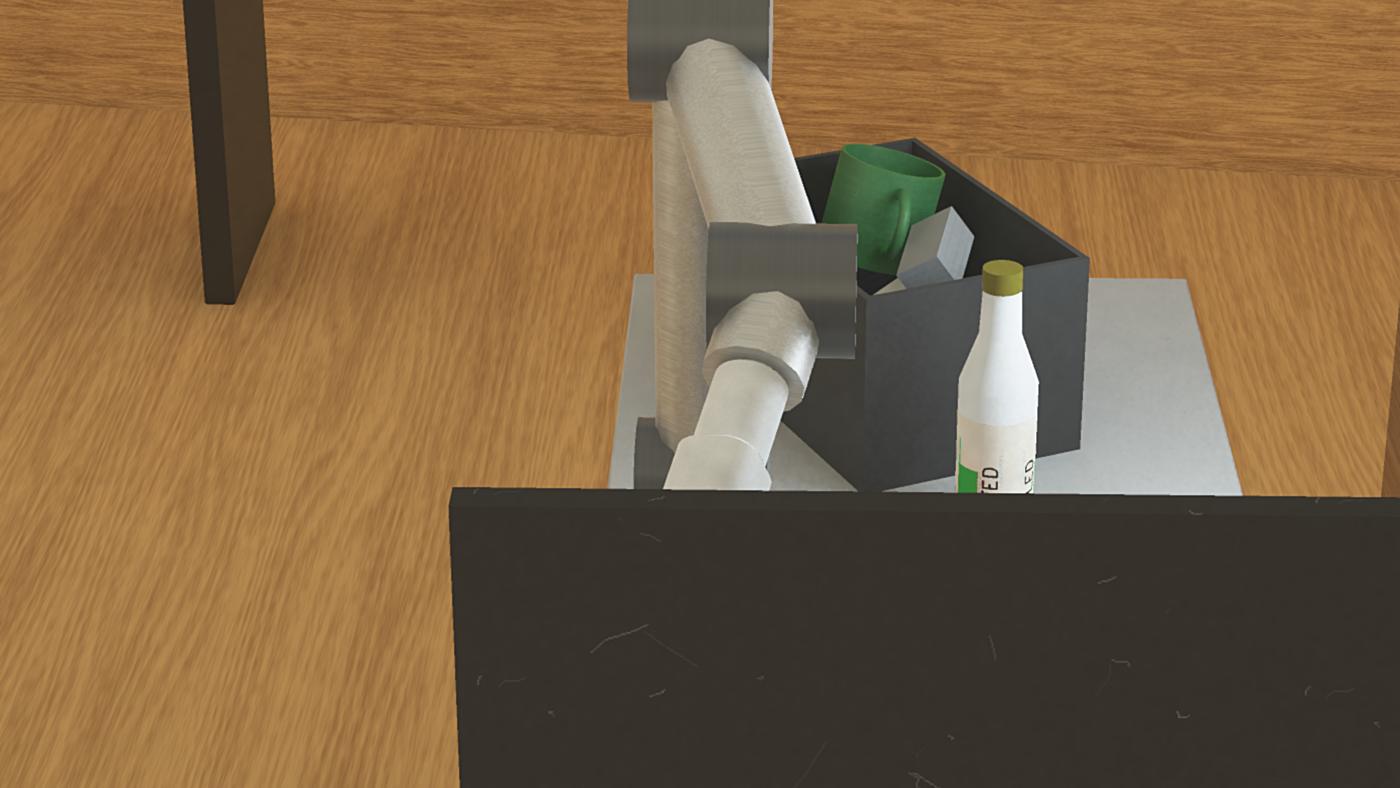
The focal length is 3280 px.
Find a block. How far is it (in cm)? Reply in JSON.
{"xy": [935, 250], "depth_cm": 264.5}
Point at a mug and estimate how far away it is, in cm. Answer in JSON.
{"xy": [882, 200], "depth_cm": 271.3}
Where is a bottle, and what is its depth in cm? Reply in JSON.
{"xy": [998, 393], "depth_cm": 245.8}
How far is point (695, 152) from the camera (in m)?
2.016
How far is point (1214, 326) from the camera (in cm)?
498.5
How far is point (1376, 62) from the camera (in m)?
5.448
